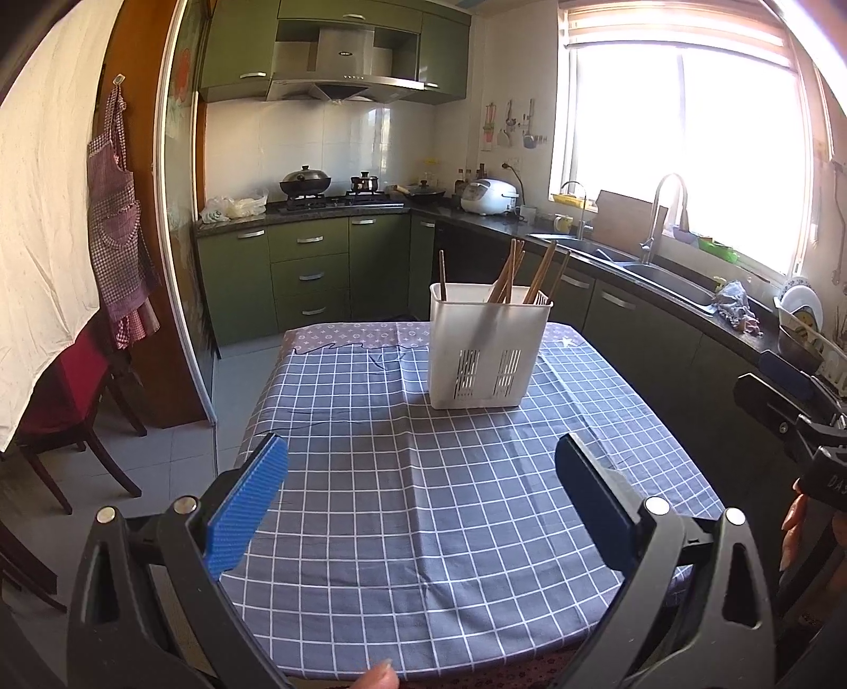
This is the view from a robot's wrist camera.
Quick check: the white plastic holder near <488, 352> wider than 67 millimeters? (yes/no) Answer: Yes
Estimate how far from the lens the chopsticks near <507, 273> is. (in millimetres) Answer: 338 millimeters
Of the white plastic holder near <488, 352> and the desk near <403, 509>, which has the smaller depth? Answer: The desk
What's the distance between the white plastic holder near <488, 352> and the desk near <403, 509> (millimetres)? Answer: 207 millimeters
